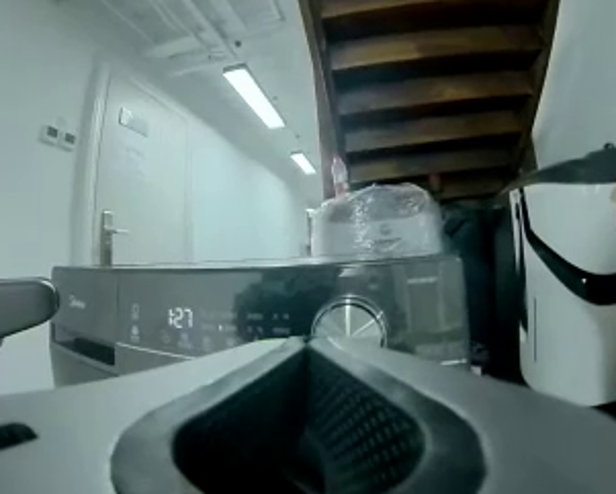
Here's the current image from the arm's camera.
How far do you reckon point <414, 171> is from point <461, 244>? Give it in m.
0.58 meters
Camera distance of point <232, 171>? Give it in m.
3.15 meters
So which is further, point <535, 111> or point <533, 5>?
point <535, 111>
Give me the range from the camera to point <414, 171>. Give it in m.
1.94 meters
